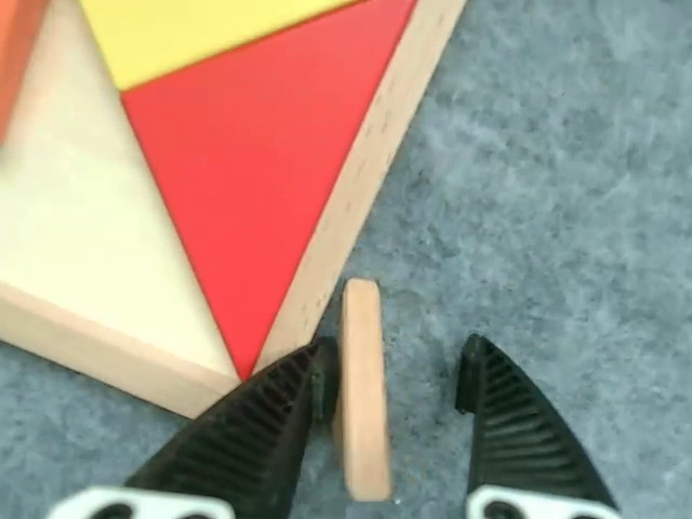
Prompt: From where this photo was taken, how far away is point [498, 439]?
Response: Approx. 3 inches.

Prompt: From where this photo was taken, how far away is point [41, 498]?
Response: Approx. 5 inches.

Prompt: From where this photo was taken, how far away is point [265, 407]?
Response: Approx. 4 inches.

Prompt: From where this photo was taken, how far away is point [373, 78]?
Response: Approx. 4 inches.

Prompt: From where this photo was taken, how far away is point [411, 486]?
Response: Approx. 5 inches.

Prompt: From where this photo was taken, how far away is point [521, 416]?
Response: Approx. 4 inches.

